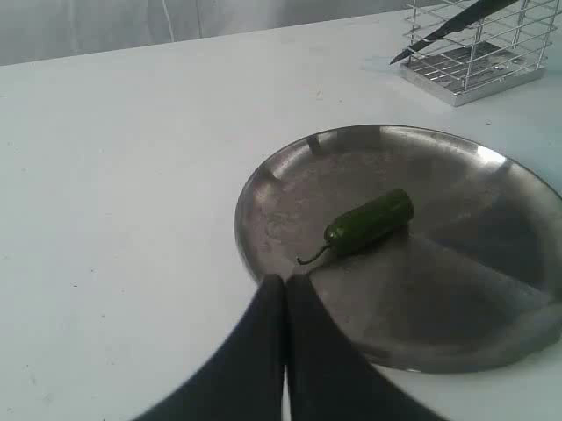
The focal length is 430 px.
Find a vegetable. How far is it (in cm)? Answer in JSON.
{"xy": [369, 224], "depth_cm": 31.0}
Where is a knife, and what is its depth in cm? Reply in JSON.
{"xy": [439, 30], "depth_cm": 53.2}
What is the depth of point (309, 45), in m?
0.687
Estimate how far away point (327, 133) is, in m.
0.420
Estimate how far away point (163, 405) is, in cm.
6.3
